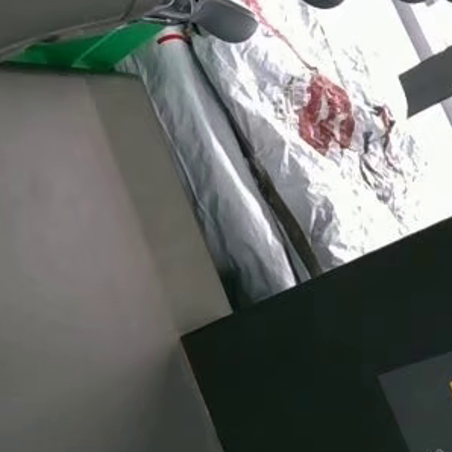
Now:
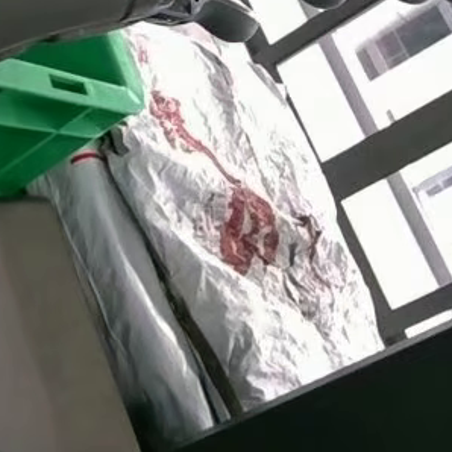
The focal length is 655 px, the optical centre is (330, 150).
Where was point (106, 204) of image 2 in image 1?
[192, 83]
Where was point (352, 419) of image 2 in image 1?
[442, 264]
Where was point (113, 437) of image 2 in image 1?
[206, 296]
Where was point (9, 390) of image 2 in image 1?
[115, 240]
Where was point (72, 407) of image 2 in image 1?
[169, 262]
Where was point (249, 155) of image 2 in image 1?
[324, 46]
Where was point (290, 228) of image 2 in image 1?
[365, 116]
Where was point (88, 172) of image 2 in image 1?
[174, 52]
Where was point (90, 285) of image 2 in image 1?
[178, 160]
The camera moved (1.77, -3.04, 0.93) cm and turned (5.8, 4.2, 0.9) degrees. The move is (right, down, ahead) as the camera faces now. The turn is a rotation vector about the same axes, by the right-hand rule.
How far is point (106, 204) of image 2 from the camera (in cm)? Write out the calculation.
In image 1: (192, 83)
Lens distortion: small
Corrected for the turn = (192, 83) rotated by (-5.8, -4.2, -0.9) degrees = (141, 152)
Disparity in y = 152 - 204 = -52 px
Pixels from centre = 152 - 150 = 2 px
Depth = (focal length * move down - pixels from centre * move ahead) / disparity = (655 * (-3.04) - 2 * 0.93) / (-52) = (-1991.2 - 1.86) / (-52) = -1993.06 / (-52) = 38.3 cm
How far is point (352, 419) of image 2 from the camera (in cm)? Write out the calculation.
In image 1: (442, 264)
Lens distortion: small
Corrected for the turn = (442, 264) rotated by (-5.8, -4.2, -0.9) degrees = (397, 331)
Disparity in y = 331 - 419 = -88 px
Pixels from centre = 331 - 150 = 181 px
Depth = (focal length * move down - pixels from centre * move ahead) / disparity = (655 * (-3.04) - 181 * 0.93) / (-88) = (-1991.2 - 168.33) / (-88) = -2159.53 / (-88) = 24.5 cm
